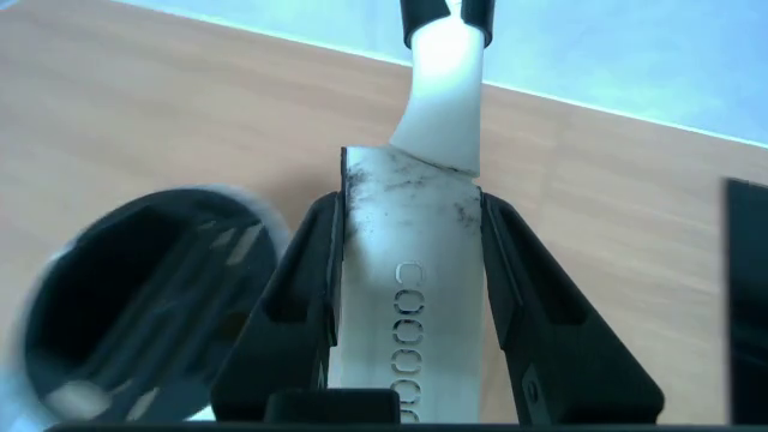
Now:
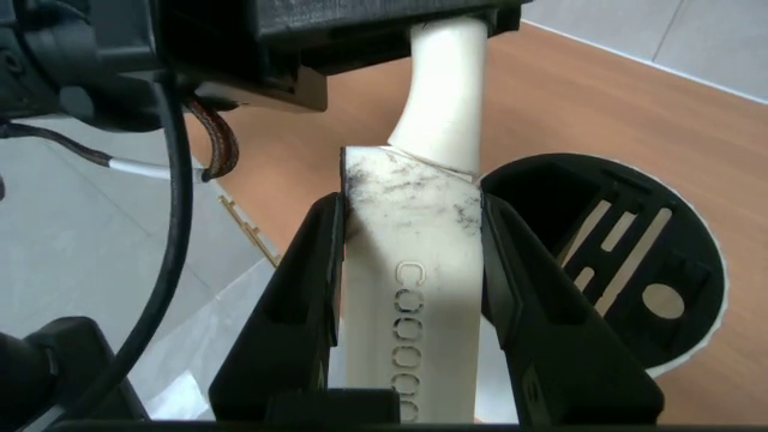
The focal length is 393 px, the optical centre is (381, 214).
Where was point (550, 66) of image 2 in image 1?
[293, 71]
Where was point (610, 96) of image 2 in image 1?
[346, 92]
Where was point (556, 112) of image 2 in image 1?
[299, 116]
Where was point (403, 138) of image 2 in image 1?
moved
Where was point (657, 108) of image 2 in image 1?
[385, 96]
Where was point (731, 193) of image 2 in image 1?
hidden
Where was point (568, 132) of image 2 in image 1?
[310, 135]
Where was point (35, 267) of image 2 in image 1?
out of view
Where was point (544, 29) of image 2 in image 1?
[283, 35]
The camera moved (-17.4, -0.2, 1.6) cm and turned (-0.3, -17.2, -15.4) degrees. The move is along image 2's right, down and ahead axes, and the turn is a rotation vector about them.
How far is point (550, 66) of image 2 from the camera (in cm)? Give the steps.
Same point in image 1: (293, 71)
Lens distortion: small
Corrected for the turn = (293, 71) rotated by (0.3, 17.2, 15.4) degrees = (452, 67)
Shift in x = 452 - 550 = -98 px
Pixels from centre = 452 - 381 = 71 px
Depth = (focal length * move right - pixels from centre * move ahead) / shift = (393 * (-17.4) - 71 * 1.6) / (-98) = (-6838.2 - 113.6) / (-98) = -6951.8 / (-98) = 70.9 cm
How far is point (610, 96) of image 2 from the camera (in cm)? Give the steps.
Same point in image 1: (346, 92)
Lens distortion: small
Corrected for the turn = (346, 92) rotated by (0.3, 17.2, 15.4) degrees = (500, 97)
Shift in x = 500 - 610 = -110 px
Pixels from centre = 500 - 381 = 119 px
Depth = (focal length * move right - pixels from centre * move ahead) / shift = (393 * (-17.4) - 119 * 1.6) / (-110) = (-6838.2 - 190.4) / (-110) = -7028.6 / (-110) = 63.9 cm
